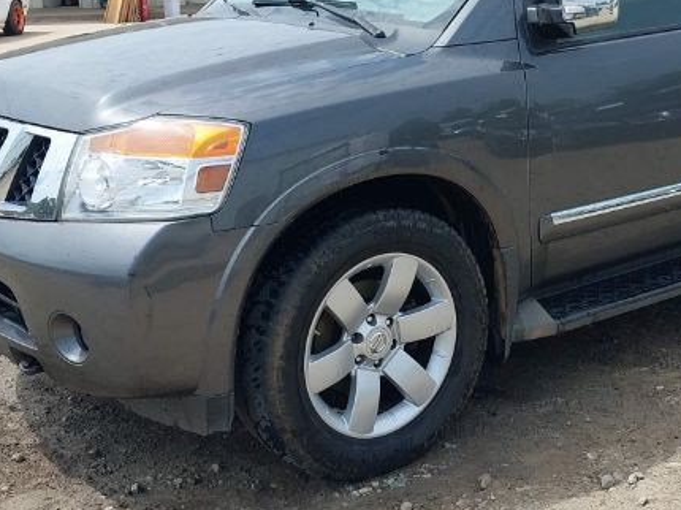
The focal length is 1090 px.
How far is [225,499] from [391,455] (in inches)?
20.4

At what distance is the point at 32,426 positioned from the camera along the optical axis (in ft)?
13.0

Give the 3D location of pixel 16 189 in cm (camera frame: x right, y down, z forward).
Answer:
(-94, -20, 331)

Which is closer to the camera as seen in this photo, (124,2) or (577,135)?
(577,135)

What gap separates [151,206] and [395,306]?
2.68ft

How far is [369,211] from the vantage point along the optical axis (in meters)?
3.32

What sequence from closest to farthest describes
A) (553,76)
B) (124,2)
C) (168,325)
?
(168,325) < (553,76) < (124,2)

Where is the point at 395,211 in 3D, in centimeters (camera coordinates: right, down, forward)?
(17, -13, 332)

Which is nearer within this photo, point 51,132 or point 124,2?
point 51,132

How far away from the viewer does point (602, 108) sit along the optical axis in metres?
3.70

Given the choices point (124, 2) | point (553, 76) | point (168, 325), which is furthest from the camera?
point (124, 2)

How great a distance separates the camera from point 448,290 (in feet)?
11.3

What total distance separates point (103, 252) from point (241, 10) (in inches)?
65.7

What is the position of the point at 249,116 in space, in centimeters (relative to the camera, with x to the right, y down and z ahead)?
(-25, -39, 310)

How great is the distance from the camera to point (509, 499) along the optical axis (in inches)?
130

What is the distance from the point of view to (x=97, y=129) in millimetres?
3130

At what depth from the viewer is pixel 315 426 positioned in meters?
3.27

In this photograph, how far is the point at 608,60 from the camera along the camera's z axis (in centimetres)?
373

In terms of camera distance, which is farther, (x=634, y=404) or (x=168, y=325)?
(x=634, y=404)

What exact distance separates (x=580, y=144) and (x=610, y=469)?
3.55 feet

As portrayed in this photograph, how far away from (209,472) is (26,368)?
0.66 meters

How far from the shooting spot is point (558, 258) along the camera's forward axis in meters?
3.76

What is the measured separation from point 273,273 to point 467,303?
0.68m
